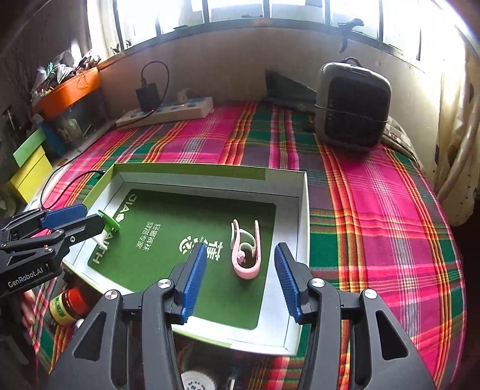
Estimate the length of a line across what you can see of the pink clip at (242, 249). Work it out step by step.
Actual span ≈ 2.1 cm
Edges: (232, 249), (260, 249)
Apparent span = 260 − 232 = 28 px
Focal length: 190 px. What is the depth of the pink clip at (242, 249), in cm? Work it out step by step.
Depth = focal length × actual span / apparent span = 190 × 2.1 / 28 = 14.2 cm
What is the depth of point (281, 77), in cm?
32.9
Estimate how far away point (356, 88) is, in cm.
17.6
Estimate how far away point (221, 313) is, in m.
0.12
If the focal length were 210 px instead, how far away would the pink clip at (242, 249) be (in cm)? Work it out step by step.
Depth = focal length × actual span / apparent span = 210 × 2.1 / 28 = 15.8 cm
